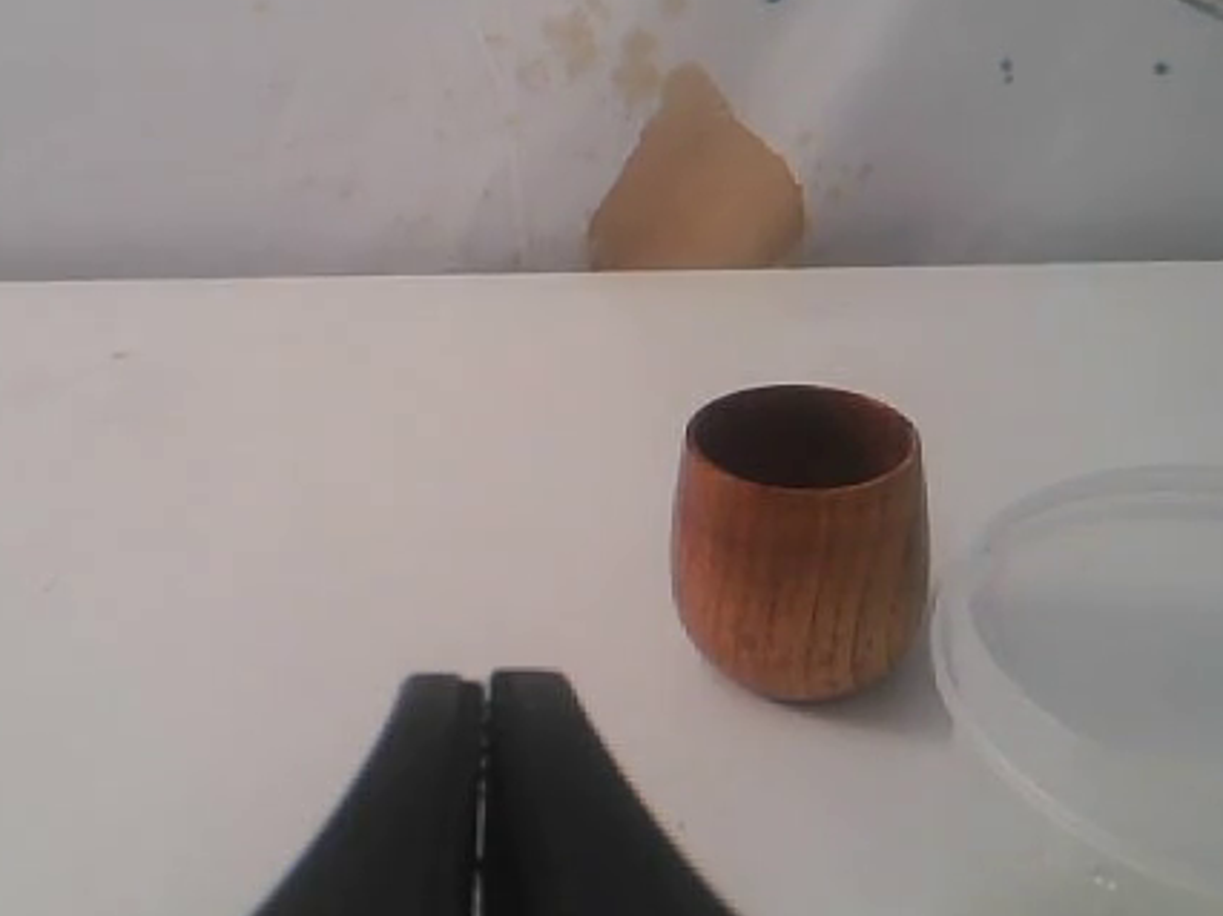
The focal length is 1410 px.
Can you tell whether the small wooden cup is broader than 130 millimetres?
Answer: No.
